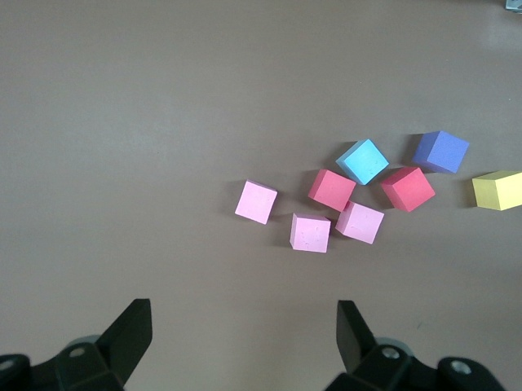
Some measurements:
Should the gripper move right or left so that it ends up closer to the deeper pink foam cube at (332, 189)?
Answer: right
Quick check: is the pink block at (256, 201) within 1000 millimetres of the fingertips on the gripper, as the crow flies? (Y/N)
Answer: Y
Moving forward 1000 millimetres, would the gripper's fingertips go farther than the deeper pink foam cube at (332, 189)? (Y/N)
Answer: Y
